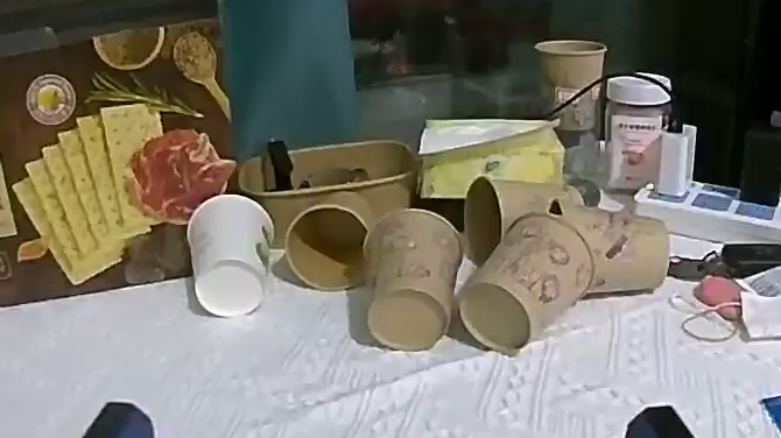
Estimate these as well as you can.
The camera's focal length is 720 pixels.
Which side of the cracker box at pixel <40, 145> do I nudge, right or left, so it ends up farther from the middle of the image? Right.
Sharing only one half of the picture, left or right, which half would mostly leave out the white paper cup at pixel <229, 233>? Right.
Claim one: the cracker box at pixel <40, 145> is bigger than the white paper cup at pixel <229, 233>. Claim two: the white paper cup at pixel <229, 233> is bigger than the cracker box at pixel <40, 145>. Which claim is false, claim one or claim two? Claim two.
